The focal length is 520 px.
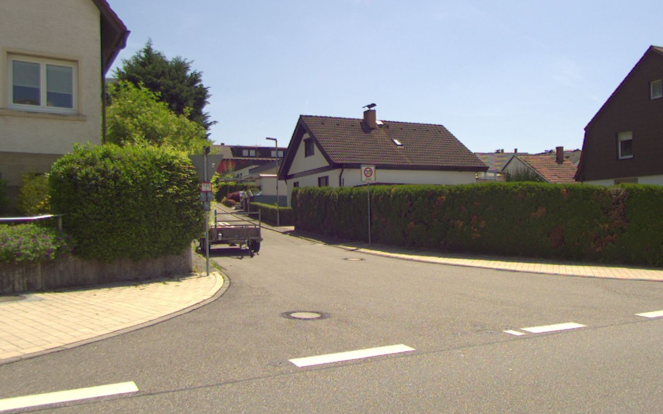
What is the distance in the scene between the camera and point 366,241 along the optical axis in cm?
2058

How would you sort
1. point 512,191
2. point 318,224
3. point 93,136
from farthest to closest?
point 318,224 > point 512,191 > point 93,136

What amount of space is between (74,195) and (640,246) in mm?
15445

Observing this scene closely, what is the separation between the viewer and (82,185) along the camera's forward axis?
9.55m

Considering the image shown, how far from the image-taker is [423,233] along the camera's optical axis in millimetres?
18267

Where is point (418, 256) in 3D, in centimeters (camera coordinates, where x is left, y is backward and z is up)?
(-272, -1636, -149)

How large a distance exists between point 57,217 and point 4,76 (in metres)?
4.35

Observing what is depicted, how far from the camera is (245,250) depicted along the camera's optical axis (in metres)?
17.8

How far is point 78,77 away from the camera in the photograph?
12.4 m

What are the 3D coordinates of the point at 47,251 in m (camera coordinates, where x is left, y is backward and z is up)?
(4.95, -8.88, -0.75)

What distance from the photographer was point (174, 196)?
11450 mm

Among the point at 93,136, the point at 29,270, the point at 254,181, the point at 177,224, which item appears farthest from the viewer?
the point at 254,181

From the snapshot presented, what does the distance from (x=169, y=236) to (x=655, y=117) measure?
84.0ft

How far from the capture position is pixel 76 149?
33.2 ft

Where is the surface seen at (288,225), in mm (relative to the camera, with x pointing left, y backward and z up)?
(2388, -28580, -999)

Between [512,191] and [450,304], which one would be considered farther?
[512,191]

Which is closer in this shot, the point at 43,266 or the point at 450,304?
the point at 450,304

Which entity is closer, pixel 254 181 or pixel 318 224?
pixel 318 224

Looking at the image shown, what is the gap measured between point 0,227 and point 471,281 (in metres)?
9.04

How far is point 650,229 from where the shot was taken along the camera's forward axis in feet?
51.5

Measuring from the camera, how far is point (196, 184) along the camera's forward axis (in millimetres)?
11945

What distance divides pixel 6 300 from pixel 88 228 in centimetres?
220

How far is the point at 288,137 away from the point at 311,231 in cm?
1443
